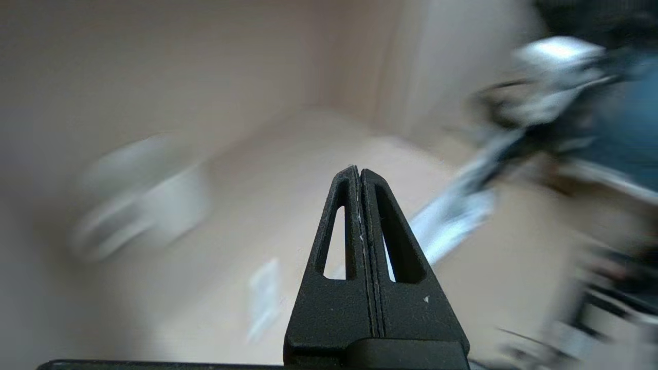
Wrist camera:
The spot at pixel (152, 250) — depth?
approximately 41.3 cm

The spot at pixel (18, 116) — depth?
approximately 33.3 cm

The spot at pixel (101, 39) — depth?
approximately 35.4 cm

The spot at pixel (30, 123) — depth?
approximately 34.2 cm

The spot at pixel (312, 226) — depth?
approximately 45.6 cm

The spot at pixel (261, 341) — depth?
approximately 34.1 cm

